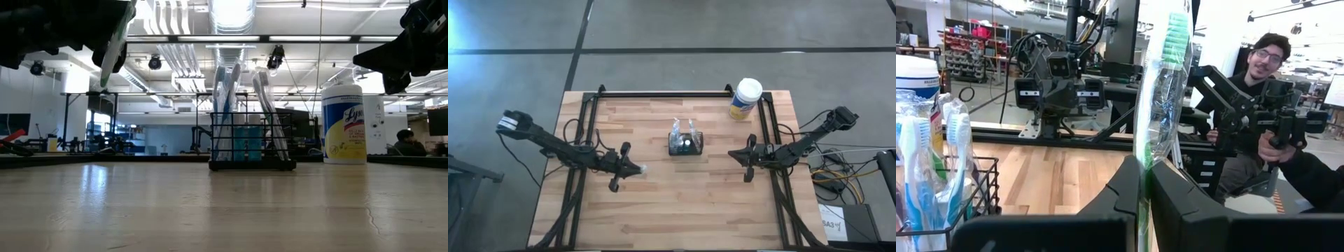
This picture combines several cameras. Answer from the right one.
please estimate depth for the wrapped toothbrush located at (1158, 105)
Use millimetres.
The camera is 95 millimetres from the wrapped toothbrush located at (1158, 105).
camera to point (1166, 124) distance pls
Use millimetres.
Its depth is about 96 millimetres.
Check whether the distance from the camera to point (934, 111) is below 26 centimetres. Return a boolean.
false
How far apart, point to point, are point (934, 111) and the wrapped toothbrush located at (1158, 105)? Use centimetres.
Around 56.1 centimetres.
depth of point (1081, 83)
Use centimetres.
Its depth is about 47.8 centimetres.
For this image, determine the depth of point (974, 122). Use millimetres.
Around 724 millimetres.
